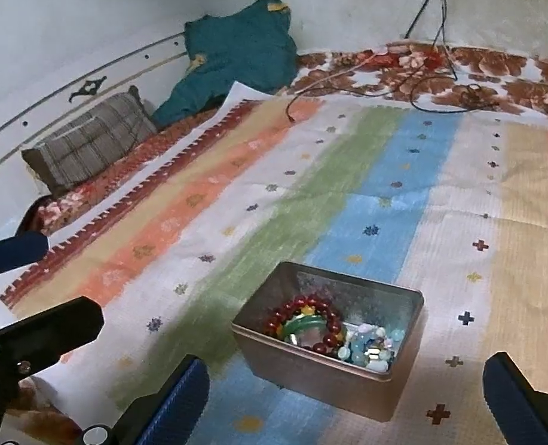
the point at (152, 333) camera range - 41 cm
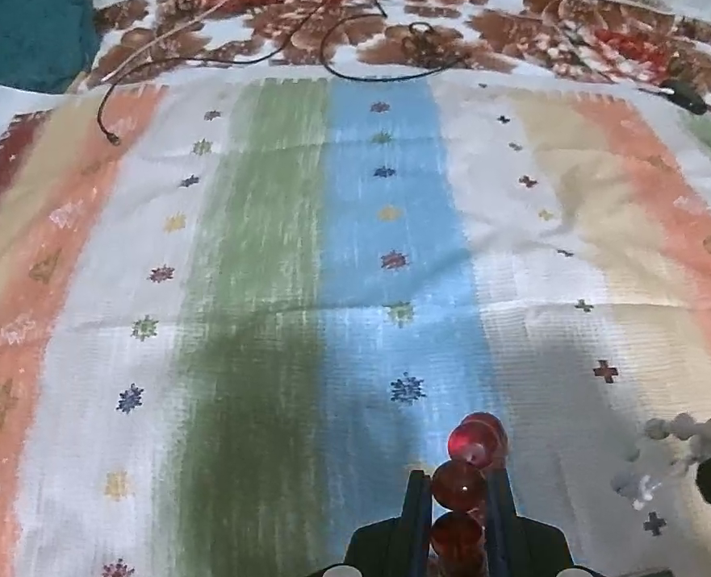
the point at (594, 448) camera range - 28 cm
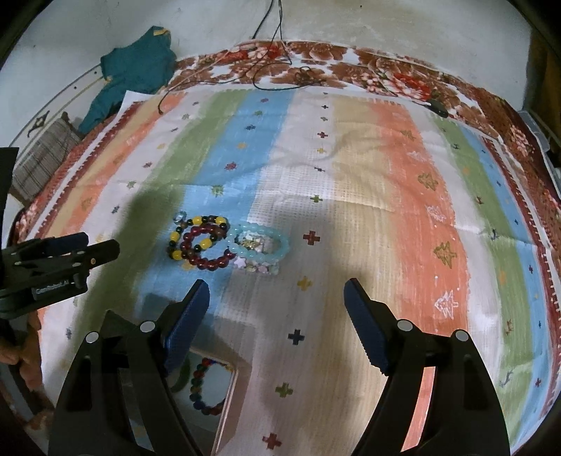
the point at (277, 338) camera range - 20 cm
